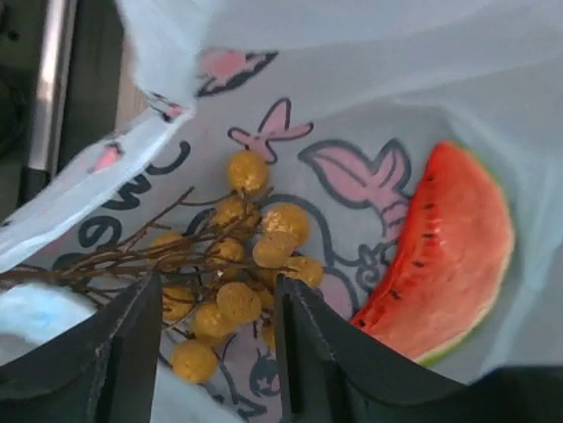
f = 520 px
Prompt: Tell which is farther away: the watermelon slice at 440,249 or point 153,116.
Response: the watermelon slice at 440,249

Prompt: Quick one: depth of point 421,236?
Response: 30.6 centimetres

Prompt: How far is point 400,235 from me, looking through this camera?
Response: 31.6 centimetres

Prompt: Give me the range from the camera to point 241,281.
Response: 27.6 centimetres

